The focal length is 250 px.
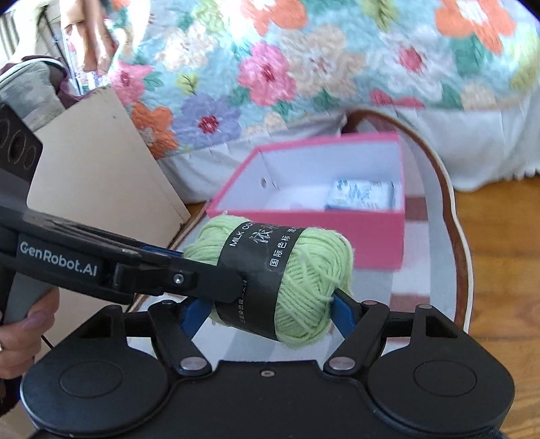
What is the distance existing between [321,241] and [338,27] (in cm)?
37.9

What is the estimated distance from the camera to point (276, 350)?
0.986ft

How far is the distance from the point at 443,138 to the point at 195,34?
0.573 metres

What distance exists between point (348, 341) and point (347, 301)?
0.043m

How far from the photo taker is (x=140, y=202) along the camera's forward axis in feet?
1.622

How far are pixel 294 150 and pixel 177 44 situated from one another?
0.400 m

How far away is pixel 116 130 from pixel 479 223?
70.4 centimetres

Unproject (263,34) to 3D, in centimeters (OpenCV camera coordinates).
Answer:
(-0.8, -38.3, 37.2)

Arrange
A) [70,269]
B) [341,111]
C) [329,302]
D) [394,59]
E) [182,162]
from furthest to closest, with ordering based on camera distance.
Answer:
[182,162]
[341,111]
[394,59]
[329,302]
[70,269]

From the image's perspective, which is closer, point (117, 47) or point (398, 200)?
point (398, 200)

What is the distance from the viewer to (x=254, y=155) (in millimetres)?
495

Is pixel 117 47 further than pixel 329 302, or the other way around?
pixel 117 47

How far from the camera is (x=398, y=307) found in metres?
0.279

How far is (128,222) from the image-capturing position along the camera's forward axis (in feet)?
1.535

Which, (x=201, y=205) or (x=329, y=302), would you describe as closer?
(x=329, y=302)

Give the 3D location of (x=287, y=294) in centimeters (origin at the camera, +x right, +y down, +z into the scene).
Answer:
(0.9, 2.9, 11.8)

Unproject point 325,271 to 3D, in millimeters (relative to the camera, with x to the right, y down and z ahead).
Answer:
(29, 19, 124)

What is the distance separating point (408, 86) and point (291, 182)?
1.037ft

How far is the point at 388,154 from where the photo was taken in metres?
0.394

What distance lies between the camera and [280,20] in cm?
31.7

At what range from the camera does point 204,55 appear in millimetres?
462

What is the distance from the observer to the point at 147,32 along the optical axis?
1.388 feet

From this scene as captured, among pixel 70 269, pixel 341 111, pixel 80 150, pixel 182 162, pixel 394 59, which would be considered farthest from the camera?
pixel 182 162
